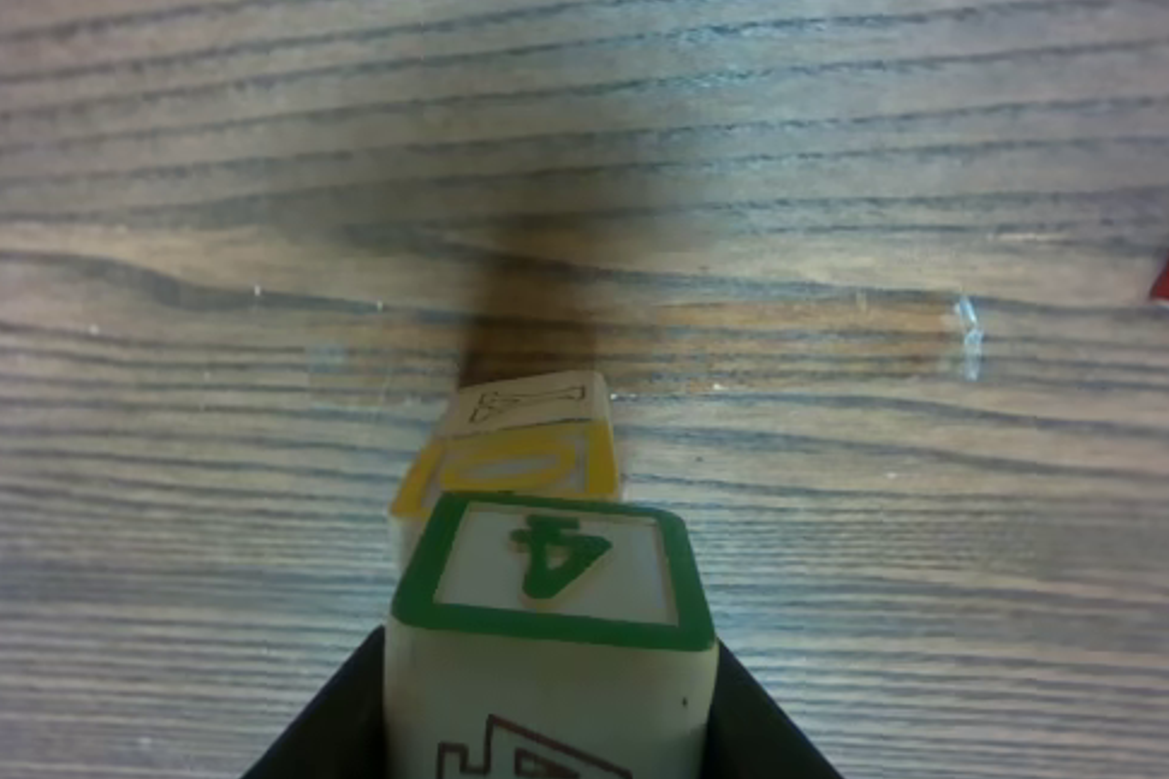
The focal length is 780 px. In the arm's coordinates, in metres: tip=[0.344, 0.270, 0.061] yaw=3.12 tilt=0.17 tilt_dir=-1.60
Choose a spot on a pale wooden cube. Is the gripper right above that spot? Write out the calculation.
Pale wooden cube: at (556, 590)
Spot straight below the gripper: (566, 669)
Error right in the picture ≈ 0.000 m
Error up in the picture ≈ 0.018 m
Picture right, in the arm's axes = (cos(yaw), sin(yaw)) = (cos(3.12), sin(3.12)) = (-1.000, 0.022)
Picture up, in the arm's axes = (-sin(yaw), cos(yaw)) = (-0.022, -1.000)
Move = error right * picture right + error up * picture up = 0.000 * (-1.000, 0.022) + 0.018 * (-0.022, -1.000) = (0.000, -0.018) m
Target = tip + move = (0.344, 0.270) + (0.000, -0.018) = (0.344, 0.252) m
Length of the move = sqrt(0.000^2 + (-0.018)^2) = 0.018 m
Lined up (within 0.02 m)? 0.018 < 0.02, so yes
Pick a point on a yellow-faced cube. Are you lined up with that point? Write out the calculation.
Yellow-faced cube: at (515, 458)
Spot straight below the gripper: (566, 669)
Error right in the picture ≈ -0.007 m
Error up in the picture ≈ 0.019 m
Picture right, in the arm's axes = (cos(yaw), sin(yaw)) = (cos(3.12), sin(3.12)) = (-1.000, 0.022)
Picture up, in the arm's axes = (-sin(yaw), cos(yaw)) = (-0.022, -1.000)
Move = error right * picture right + error up * picture up = -0.007 * (-1.000, 0.022) + 0.019 * (-0.022, -1.000) = (0.007, -0.019) m
Target = tip + move = (0.344, 0.270) + (0.007, -0.019) = (0.351, 0.251) m
Length of the move = sqrt(0.007^2 + (-0.019)^2) = 0.02025 m
Lined up (within 0.02 m)? 0.02025 >= 0.02, so no
